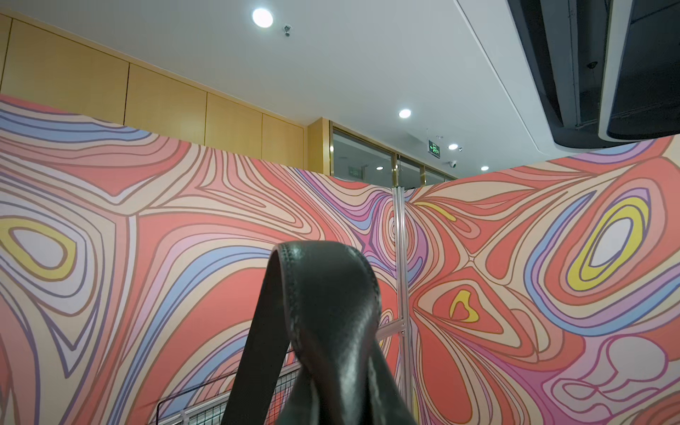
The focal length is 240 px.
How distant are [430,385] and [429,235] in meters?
0.497

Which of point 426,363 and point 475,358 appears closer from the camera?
point 475,358

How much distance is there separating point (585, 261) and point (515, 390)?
387 mm

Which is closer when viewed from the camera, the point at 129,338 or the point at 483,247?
the point at 129,338

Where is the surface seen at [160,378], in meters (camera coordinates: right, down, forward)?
(-0.323, 0.283, 0.423)

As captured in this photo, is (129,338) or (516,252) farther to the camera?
(516,252)

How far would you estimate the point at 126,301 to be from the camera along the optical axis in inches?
16.09

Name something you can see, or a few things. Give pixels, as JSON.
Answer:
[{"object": "folded belt", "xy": [323, 312]}]

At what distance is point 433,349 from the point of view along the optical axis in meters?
0.852

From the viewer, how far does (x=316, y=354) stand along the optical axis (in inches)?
2.58

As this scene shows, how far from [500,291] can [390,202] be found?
465 millimetres

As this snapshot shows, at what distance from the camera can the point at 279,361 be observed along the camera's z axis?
0.121 metres

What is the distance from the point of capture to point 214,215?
0.531m

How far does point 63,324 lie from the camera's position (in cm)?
35.6

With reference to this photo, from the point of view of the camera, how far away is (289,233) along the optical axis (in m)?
0.657

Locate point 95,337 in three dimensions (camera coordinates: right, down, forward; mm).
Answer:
(-391, 191, 377)

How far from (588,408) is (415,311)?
0.468m

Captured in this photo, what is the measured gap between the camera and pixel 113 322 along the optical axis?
0.393m
